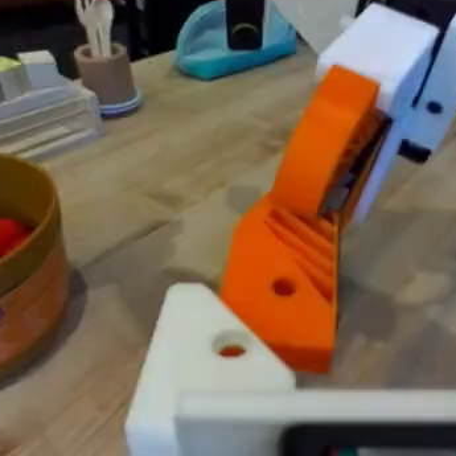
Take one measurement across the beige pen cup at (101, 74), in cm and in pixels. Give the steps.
Real span ≈ 5.6 cm
Opposite edges: (81, 79), (130, 69)
Span in the image = √((130 − 81)² + (79 − 69)²) = 50 px
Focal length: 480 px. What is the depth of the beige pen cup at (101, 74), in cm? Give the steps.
Depth = focal length × real span / span in the image = 480 × 5.6 / 50 = 53.8 cm
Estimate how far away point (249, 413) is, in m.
0.09
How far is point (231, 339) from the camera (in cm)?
11.3
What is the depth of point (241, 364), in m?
0.10
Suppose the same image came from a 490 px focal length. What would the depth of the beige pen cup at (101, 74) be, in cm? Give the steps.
Depth = focal length × real span / span in the image = 490 × 5.6 / 50 = 54.9 cm
